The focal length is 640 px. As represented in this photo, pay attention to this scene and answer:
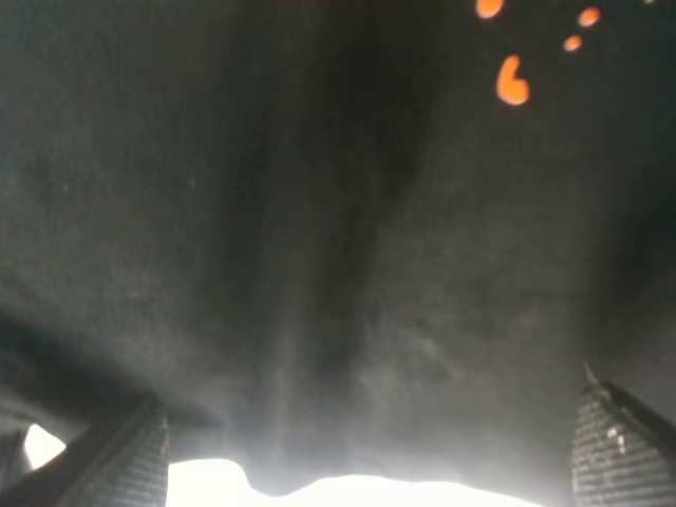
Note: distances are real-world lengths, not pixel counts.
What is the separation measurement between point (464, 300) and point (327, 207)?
3.6 centimetres

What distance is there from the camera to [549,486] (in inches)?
5.92

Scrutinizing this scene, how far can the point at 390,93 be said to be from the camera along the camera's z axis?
127mm

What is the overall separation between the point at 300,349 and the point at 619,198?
7.4 centimetres

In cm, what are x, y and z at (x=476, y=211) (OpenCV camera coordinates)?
(2.9, -0.8, 13.4)

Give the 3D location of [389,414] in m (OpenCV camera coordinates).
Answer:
(0.012, 0.038, 0.148)

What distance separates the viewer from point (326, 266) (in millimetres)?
138

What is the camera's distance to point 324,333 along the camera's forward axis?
5.62 inches

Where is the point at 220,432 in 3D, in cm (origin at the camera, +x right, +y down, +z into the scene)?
(-2.7, 4.2, 15.1)

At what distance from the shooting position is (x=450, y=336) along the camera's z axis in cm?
14.2

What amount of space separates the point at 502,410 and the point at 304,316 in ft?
0.163

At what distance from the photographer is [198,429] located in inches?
5.92

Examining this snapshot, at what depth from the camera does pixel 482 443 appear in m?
0.149

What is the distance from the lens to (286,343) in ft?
0.471

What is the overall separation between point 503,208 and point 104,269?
0.283 feet

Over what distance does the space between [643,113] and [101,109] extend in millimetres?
107

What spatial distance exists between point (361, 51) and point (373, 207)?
3.1cm

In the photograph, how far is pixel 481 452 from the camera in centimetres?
14.9
